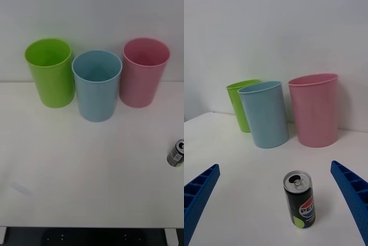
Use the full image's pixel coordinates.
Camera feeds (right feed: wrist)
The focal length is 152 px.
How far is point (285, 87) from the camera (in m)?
0.669
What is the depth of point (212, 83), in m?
0.998
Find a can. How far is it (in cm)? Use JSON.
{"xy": [300, 200], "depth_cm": 26.0}
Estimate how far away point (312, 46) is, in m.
0.522
